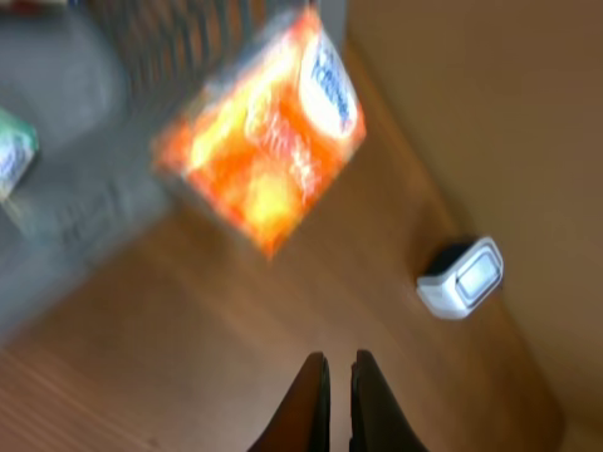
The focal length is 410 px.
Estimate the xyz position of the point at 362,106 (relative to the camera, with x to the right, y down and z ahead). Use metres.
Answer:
(0.087, -0.170, 0.571)

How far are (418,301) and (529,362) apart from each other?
437mm

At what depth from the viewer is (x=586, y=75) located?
39.4 centimetres

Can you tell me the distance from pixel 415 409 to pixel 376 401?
0.683 metres

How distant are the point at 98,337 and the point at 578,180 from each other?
577 millimetres

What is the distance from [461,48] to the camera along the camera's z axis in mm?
464

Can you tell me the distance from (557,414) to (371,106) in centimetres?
95.0

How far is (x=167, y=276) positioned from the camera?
43.6cm

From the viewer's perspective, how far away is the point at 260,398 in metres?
0.502

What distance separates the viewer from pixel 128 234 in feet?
1.360

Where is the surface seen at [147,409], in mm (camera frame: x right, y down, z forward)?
(-156, 188, 431)

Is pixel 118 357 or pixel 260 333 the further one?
pixel 260 333

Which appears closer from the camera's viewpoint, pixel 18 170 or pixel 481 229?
pixel 18 170

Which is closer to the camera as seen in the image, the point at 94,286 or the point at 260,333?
the point at 94,286

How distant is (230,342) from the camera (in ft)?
1.569

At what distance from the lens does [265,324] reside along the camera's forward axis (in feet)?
1.648

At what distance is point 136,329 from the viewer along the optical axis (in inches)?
16.60

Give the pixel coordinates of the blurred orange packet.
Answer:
(259, 138)
